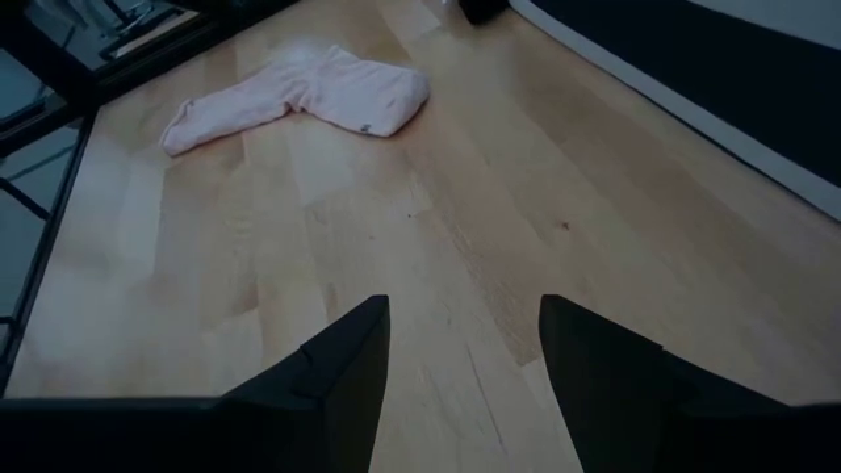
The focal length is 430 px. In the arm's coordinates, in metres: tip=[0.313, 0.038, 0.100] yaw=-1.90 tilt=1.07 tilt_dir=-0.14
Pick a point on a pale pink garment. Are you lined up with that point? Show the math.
Pale pink garment: at (365, 96)
Spot straight below the gripper: (525, 422)
Error right in the image ≈ -0.092 m
Error up in the image ≈ 0.266 m
Image right, in the arm's axes = (cos(yaw), sin(yaw)) = (cos(-1.90), sin(-1.90)) = (-0.323, -0.946)
Image up, in the arm's axes = (-sin(yaw), cos(yaw)) = (0.946, -0.323)
Move = error right × image right + error up × image up = -0.092 × (-0.323, -0.946) + 0.266 × (0.946, -0.323) = (0.281, 0.001) m
Goal = tip + move = (0.313, 0.038) + (0.281, 0.001) = (0.594, 0.039) m
Length of the move = √(0.281² + 0.001²) = 0.281 m
Lined up (within 0.02 m)? 0.281 ≥ 0.02, so no
